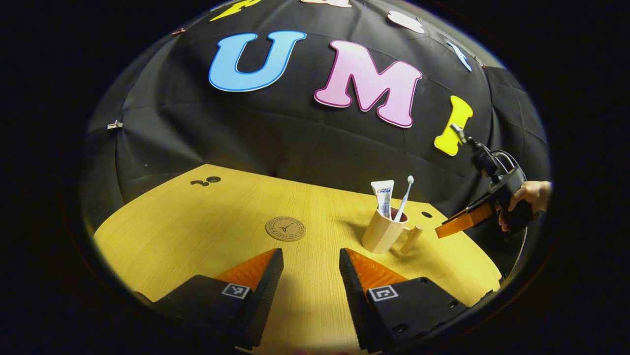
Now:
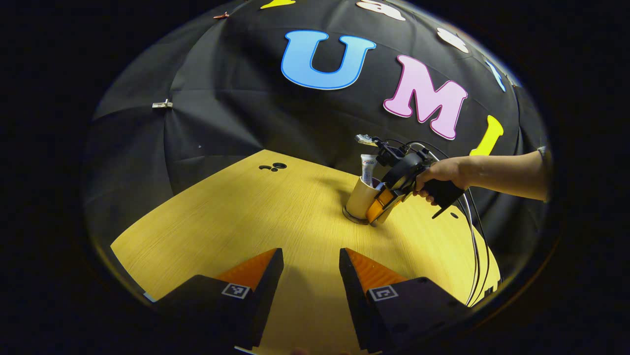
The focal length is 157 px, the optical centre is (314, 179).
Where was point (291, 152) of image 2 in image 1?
[230, 164]
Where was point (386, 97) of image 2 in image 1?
[317, 88]
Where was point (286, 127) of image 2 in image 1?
[219, 137]
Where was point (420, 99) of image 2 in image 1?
[359, 85]
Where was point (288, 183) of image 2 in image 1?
[216, 196]
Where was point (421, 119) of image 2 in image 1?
[364, 107]
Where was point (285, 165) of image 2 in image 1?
[220, 179]
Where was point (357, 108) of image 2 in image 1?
[286, 106]
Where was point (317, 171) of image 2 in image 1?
[255, 181]
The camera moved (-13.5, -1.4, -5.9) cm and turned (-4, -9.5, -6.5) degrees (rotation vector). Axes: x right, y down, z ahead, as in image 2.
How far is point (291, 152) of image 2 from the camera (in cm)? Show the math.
In image 1: (230, 164)
Lens distortion: too large to triangulate
Depth by eye ~ 66.9 cm
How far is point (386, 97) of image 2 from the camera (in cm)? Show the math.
In image 1: (317, 88)
Lens distortion: too large to triangulate
Depth by eye ~ 43.6 cm
